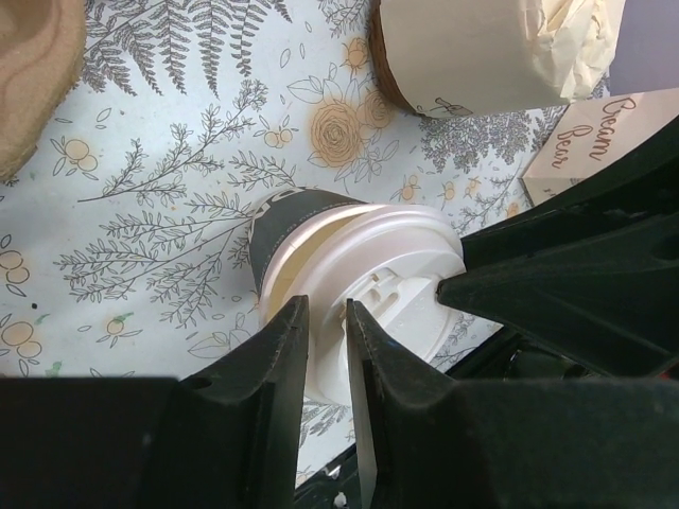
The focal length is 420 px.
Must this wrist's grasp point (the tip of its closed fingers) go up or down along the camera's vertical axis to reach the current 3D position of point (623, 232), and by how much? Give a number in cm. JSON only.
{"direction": "up", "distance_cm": 2.6}

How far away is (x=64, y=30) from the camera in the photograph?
0.454ft

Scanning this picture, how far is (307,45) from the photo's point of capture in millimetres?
258

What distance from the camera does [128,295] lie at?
22.7cm

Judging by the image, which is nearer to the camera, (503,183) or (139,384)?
(139,384)

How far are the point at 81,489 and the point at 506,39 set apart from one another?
0.24m

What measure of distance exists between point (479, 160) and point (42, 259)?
32.7 cm

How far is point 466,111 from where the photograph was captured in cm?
26.8

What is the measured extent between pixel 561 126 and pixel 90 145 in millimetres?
405

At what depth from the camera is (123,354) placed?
9.06 inches

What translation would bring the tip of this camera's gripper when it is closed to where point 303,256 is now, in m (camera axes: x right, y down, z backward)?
(-0.009, -0.019, -0.006)

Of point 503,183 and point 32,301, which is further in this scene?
point 503,183

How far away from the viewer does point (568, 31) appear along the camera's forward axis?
0.20 meters

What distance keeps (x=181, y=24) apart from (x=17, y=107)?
0.373 feet

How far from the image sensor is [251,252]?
0.23 m

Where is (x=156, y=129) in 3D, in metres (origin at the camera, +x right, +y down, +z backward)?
(-0.093, -0.068, -0.220)

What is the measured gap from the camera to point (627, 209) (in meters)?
0.15

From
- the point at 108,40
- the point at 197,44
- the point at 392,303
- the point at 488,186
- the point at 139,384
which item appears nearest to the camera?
the point at 139,384

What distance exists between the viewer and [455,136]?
0.34 metres

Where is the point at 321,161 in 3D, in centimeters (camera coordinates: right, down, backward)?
(-0.6, -6.4, -27.8)

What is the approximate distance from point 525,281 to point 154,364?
20.2 centimetres

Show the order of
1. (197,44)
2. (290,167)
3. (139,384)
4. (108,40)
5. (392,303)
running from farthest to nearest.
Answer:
(290,167) > (197,44) > (108,40) > (392,303) > (139,384)

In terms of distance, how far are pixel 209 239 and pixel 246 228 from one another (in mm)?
24

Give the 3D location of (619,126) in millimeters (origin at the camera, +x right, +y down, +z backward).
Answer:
(251, -115, -359)

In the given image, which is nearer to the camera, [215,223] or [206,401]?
[206,401]

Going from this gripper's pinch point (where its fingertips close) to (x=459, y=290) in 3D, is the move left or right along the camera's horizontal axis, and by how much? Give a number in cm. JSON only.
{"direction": "right", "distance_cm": 5.2}

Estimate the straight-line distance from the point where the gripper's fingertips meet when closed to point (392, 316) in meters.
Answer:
0.03
